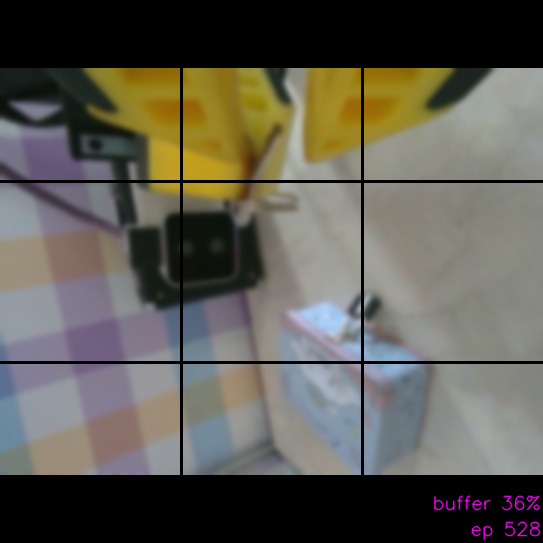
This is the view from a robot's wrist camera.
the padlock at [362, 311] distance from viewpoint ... 370 millimetres
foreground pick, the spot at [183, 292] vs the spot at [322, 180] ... the spot at [322, 180]
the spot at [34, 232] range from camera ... 586 millimetres
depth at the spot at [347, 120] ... 70 millimetres
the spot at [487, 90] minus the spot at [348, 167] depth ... -137 millimetres
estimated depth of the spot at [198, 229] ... 188 millimetres
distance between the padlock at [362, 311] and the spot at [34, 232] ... 580 millimetres
